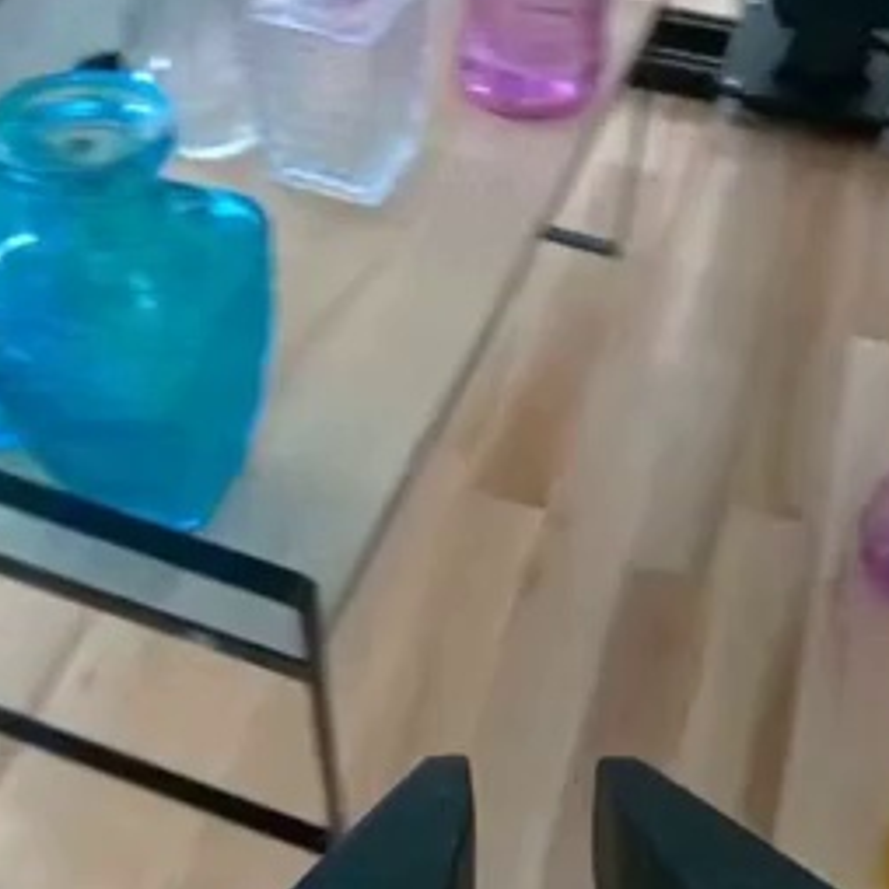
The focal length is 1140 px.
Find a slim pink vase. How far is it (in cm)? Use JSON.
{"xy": [533, 26], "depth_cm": 45.9}
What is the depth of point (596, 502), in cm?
55.7
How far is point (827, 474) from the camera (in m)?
0.57
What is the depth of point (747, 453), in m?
0.58
